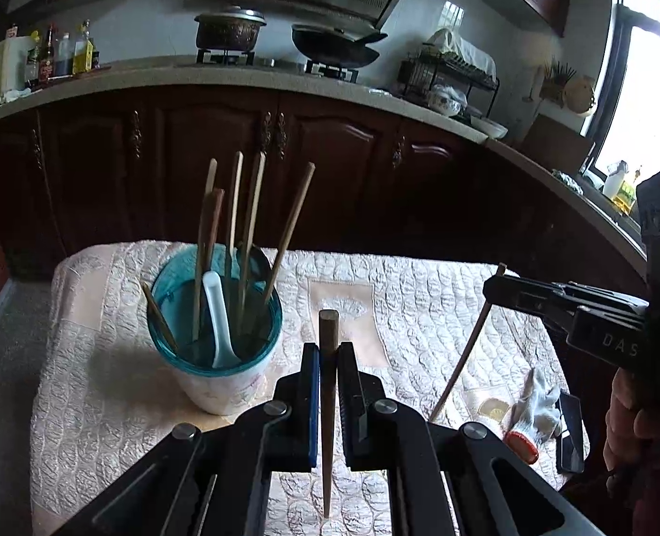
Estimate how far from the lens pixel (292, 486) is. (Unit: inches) About 9.0 in.
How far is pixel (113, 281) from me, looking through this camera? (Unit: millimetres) Roughly 317 mm.
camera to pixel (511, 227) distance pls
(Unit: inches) Its depth is about 35.3 in.
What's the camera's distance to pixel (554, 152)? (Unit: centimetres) 107.8 cm from the camera.
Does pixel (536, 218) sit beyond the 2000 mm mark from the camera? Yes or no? No.
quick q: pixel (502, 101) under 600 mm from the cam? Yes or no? No.
